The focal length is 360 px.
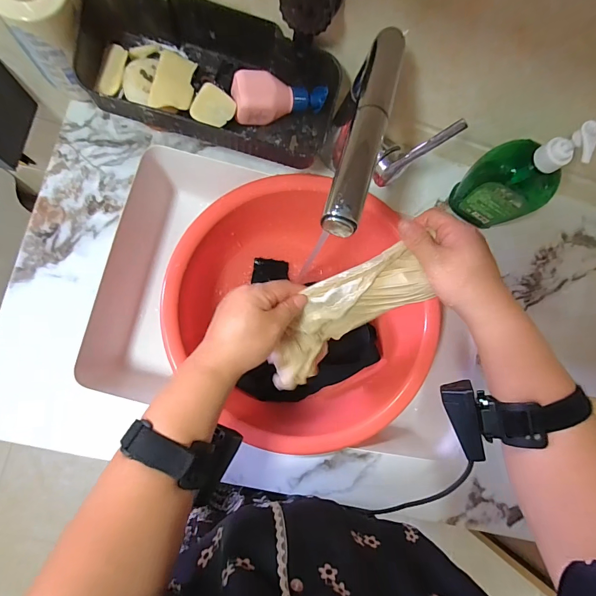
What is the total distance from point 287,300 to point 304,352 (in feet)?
0.28

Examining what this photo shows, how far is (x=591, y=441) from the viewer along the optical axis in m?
0.27

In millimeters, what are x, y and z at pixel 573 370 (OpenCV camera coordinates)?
(446, 119, 585)

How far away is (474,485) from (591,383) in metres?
0.27

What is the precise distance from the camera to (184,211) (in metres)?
0.57

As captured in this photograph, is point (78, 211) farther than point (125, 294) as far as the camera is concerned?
No

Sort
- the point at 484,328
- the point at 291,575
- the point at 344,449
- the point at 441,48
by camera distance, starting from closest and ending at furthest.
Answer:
the point at 291,575 → the point at 484,328 → the point at 441,48 → the point at 344,449

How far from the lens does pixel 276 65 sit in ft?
1.38

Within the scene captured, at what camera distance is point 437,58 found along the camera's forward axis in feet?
1.27

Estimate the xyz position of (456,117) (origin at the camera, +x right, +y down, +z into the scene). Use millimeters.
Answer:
(194, -220, 458)

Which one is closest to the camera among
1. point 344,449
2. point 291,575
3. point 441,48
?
point 291,575

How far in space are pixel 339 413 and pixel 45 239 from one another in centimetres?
42.9

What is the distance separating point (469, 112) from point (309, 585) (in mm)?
516

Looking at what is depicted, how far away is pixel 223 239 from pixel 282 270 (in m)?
0.11

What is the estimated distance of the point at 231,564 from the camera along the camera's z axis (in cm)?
27.3

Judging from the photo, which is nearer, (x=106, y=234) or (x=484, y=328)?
(x=484, y=328)

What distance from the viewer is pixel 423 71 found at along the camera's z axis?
1.328 ft

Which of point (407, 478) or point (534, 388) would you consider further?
point (407, 478)

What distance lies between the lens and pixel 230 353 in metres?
0.30

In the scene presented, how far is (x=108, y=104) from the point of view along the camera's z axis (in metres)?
0.39

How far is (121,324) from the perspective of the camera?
0.50 metres

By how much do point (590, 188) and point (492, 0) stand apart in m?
0.33

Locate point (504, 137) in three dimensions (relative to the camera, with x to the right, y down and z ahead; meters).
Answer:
(0.262, -0.203, 0.473)
